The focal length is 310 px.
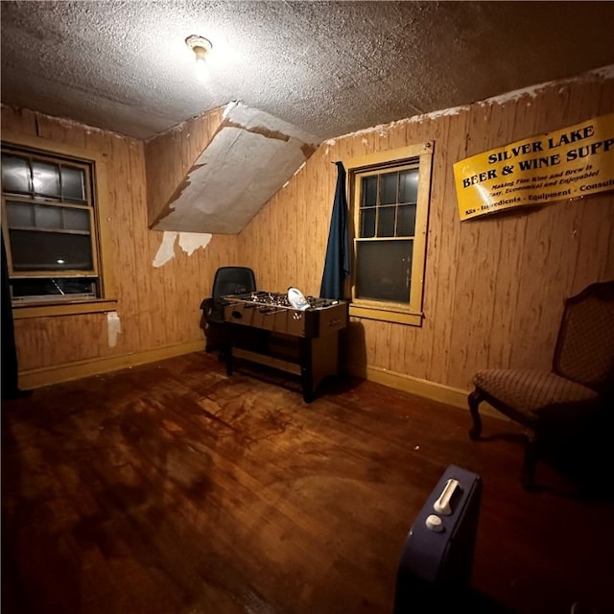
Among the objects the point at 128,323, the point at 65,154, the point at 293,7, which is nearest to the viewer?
the point at 293,7

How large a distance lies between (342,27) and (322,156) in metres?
1.72

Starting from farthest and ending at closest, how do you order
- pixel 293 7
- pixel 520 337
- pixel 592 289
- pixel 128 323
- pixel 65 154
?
pixel 128 323, pixel 65 154, pixel 520 337, pixel 592 289, pixel 293 7

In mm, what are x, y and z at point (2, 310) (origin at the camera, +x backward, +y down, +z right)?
(-2520, 27, -2465)

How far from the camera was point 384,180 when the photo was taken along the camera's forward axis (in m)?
3.04

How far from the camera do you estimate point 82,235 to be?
3143 millimetres

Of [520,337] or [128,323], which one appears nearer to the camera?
[520,337]

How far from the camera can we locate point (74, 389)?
9.48ft

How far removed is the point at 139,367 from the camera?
3459mm

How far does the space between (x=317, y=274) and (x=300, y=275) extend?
9.9 inches

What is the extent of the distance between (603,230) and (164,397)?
351cm

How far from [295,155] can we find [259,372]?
238 centimetres

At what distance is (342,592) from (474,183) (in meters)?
2.65

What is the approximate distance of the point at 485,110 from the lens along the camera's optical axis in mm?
2352

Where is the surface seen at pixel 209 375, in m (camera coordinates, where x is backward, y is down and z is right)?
(-3.27, 0.72, -1.02)

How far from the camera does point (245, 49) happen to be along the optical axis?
1.82 m

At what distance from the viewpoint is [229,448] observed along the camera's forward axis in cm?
206

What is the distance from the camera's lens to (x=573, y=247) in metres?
2.12

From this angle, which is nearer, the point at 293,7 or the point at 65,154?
the point at 293,7

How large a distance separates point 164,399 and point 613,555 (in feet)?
9.58

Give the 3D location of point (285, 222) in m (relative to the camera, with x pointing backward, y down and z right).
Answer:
(-3.74, -1.02, -0.26)

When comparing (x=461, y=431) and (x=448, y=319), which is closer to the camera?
(x=461, y=431)

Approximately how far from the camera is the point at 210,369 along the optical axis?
3.44 meters
